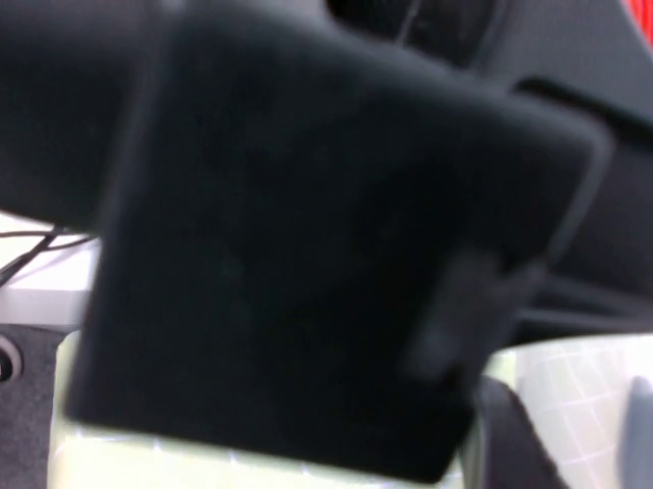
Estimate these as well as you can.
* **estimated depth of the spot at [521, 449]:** 8.6 cm.
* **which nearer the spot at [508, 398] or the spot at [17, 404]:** The spot at [508, 398].
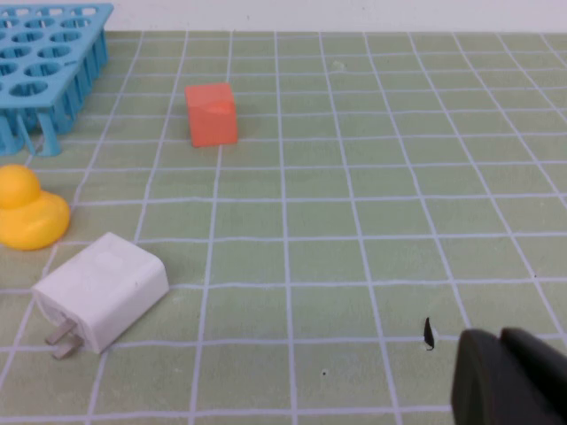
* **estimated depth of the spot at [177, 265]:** 33.4 cm.
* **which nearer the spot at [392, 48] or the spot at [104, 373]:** The spot at [104, 373].
